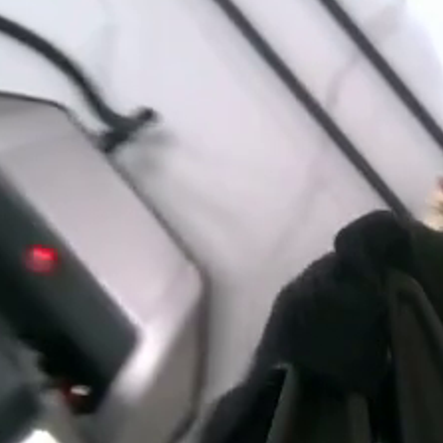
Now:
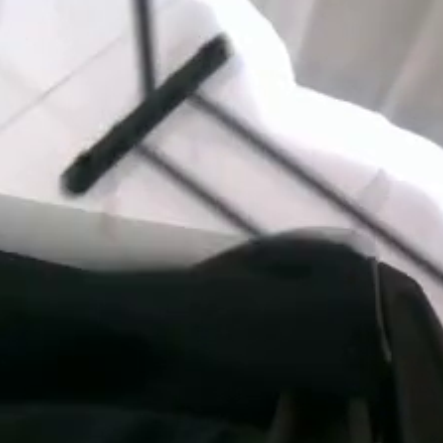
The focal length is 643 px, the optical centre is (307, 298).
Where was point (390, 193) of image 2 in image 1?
[398, 28]
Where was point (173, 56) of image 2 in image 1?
out of view
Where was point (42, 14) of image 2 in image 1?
out of view
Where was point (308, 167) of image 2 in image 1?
out of view
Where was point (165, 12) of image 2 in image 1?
out of view
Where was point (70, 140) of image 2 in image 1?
out of view
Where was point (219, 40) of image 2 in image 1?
out of view
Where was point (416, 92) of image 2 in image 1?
out of view
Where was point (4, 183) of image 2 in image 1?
out of view
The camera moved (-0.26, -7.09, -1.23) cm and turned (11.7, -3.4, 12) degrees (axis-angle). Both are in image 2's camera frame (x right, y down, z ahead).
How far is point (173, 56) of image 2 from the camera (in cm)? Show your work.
In image 1: out of view, so can't triangulate
Depth by eye ≈ 117.4 cm
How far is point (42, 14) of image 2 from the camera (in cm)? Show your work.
In image 1: out of view, so can't triangulate
Depth by eye ≈ 115.2 cm
